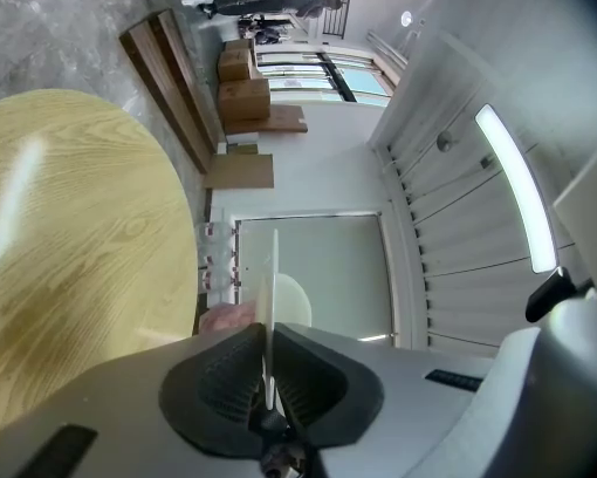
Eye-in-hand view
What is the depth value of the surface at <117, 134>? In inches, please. I'd say 6.4 inches.
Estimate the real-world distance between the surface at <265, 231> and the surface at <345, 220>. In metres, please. Estimated: 1.164 metres.
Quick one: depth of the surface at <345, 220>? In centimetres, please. The surface at <345, 220> sits about 255.2 centimetres away.
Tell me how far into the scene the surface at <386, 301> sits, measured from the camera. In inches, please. 91.4 inches or so.
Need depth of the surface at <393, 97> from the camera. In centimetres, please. It's roughly 189.6 centimetres from the lens.
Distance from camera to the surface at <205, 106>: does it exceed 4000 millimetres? no
